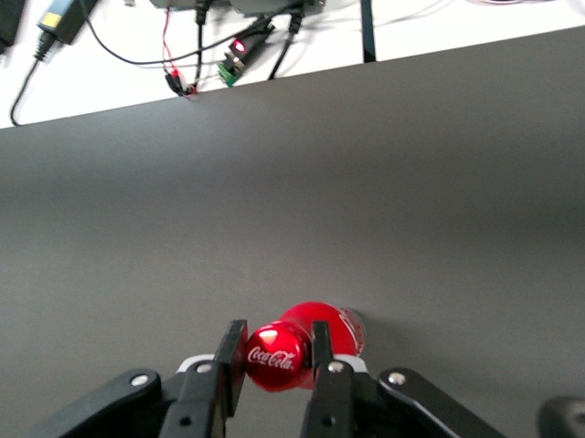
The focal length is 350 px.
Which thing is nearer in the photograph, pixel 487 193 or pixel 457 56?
pixel 487 193

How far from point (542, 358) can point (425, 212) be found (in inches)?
5.70

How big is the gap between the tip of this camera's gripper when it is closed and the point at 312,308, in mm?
41

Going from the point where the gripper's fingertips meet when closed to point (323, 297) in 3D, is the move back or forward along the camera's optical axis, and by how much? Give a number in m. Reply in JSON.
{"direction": "forward", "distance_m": 0.172}

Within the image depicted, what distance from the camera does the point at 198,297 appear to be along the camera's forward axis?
359 mm

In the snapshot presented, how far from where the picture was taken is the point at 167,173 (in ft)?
1.341

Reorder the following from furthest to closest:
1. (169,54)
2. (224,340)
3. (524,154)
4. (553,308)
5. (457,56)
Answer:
(169,54)
(457,56)
(524,154)
(553,308)
(224,340)

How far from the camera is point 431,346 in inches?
11.50

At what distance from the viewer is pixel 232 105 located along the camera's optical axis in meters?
0.410

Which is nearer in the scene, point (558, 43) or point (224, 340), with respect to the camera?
point (224, 340)

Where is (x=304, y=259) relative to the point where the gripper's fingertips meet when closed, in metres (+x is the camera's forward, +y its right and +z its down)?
(0.185, 0.018, -0.015)

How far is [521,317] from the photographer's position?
0.280m

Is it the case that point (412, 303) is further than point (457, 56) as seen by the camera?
No

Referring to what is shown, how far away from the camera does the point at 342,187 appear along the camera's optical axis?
1.142 feet

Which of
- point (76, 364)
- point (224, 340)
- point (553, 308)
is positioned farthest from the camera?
point (76, 364)

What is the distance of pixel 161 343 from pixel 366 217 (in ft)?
0.794

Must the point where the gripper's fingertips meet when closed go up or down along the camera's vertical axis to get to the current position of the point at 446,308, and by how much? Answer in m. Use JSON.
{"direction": "down", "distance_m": 0.022}

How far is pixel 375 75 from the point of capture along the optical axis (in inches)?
14.57

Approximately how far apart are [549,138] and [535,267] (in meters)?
0.117

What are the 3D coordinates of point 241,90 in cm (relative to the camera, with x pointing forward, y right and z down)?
(41.1, -6.4, -15.1)

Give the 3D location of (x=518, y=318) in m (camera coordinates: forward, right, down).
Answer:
(0.280, 0.178, 0.080)

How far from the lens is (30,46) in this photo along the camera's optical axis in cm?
55.2

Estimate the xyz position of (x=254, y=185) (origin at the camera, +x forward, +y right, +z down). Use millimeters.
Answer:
(375, -45, -36)

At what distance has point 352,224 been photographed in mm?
336

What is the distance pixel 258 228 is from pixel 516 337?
245mm

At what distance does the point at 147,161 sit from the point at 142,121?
2.27 inches
